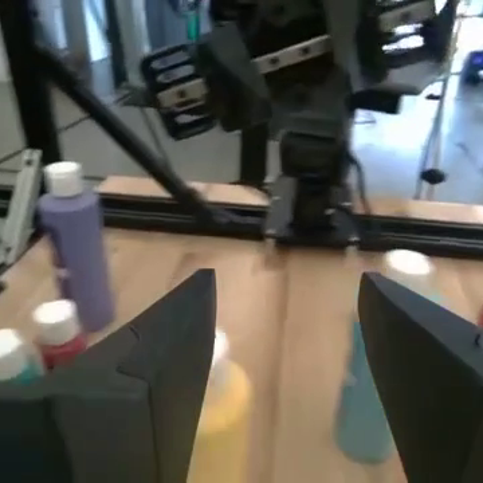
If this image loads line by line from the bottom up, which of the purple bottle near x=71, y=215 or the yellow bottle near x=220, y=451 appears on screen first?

The yellow bottle.

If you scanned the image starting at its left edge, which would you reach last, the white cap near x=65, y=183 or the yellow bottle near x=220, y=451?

The yellow bottle.

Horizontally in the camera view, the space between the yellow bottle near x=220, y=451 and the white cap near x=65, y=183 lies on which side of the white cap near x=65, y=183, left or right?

Right.

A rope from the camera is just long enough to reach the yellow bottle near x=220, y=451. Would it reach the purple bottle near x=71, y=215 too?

No.

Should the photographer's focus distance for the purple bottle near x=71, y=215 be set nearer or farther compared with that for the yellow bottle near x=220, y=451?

Farther.

